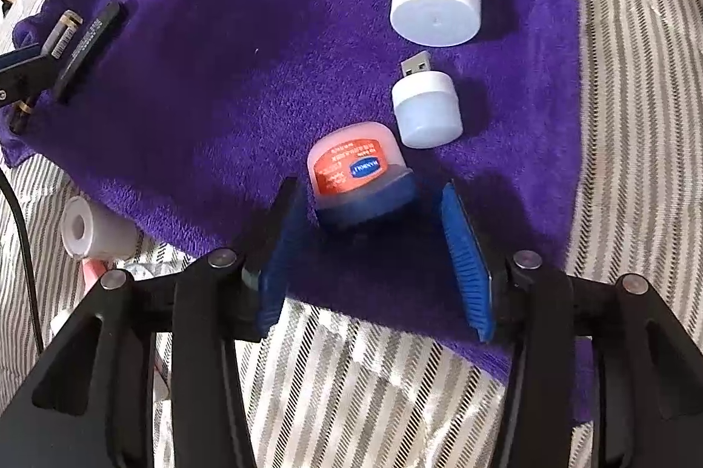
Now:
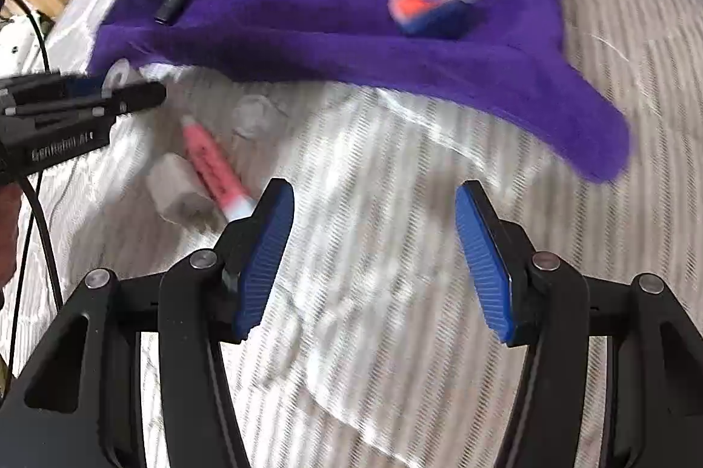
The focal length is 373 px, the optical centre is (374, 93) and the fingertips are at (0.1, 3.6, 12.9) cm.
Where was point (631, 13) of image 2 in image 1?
[670, 162]
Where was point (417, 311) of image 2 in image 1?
out of view
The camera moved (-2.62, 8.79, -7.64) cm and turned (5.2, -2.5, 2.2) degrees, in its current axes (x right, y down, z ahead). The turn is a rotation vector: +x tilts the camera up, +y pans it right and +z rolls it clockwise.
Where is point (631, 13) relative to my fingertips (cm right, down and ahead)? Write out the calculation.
Match in image 1: (670, 162)
Lens distortion: too large to triangulate
Depth by eye ≈ 19.3 cm
Right of the camera ≈ 16.3 cm
Down from the camera ≈ -5.1 cm
Offset = (right, down, depth) − fingertips = (16.3, -5.1, 19.3) − (0.1, 3.6, 12.9) = (16.2, -8.7, 6.4) cm
Would the fingertips close on that exact spot? no
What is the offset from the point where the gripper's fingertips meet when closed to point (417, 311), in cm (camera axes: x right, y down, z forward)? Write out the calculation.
Match in image 1: out of view, so can't triangulate
Depth by eye ≈ 14.3 cm
Right of the camera ≈ 1.9 cm
Down from the camera ≈ 9.6 cm
Offset = (right, down, depth) − fingertips = (1.9, 9.6, 14.3) − (0.1, 3.6, 12.9) = (1.8, 6.0, 1.4) cm
Would the fingertips close on that exact spot? no
